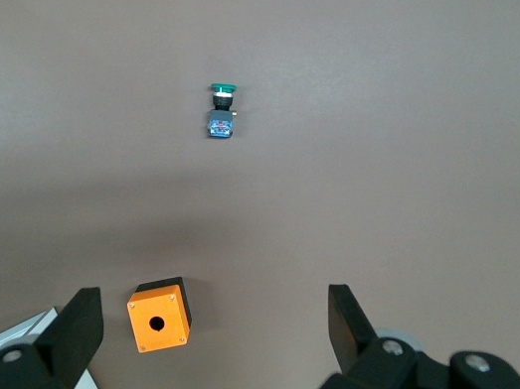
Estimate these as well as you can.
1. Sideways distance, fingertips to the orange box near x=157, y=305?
The lateral move that lines the hand up with the orange box near x=157, y=305 is 10.5 centimeters left.
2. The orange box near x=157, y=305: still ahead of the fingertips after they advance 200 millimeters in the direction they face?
yes
